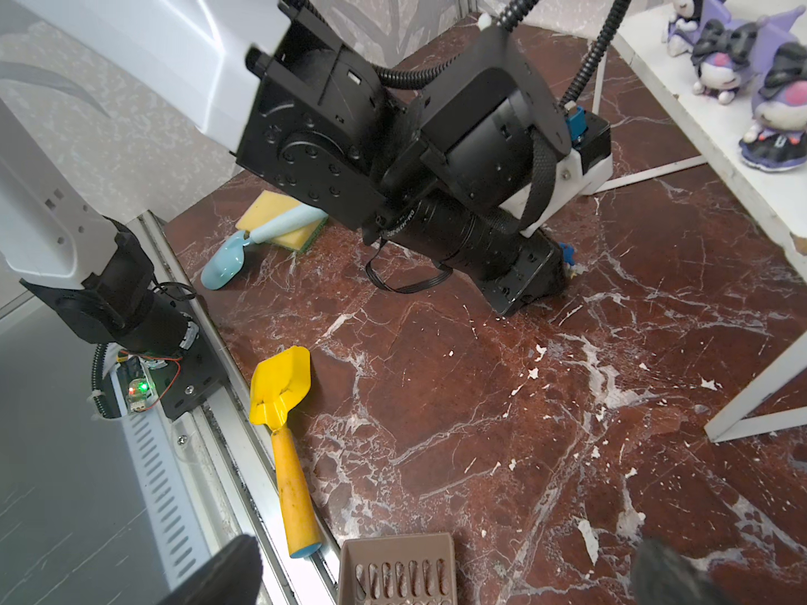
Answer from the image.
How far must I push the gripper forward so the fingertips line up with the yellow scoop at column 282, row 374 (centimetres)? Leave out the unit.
26.9
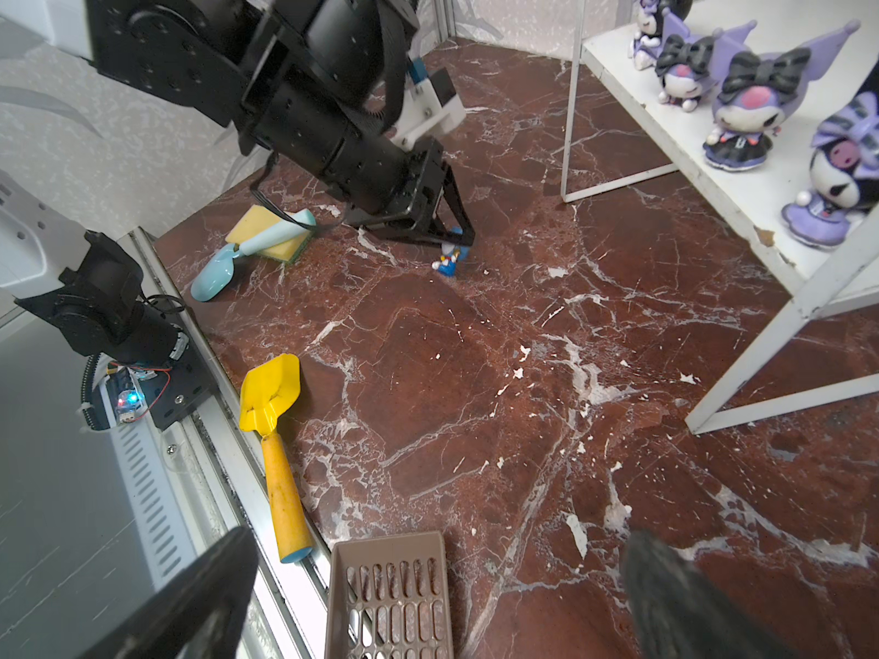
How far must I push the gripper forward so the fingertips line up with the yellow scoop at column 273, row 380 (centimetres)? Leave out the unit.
26.3
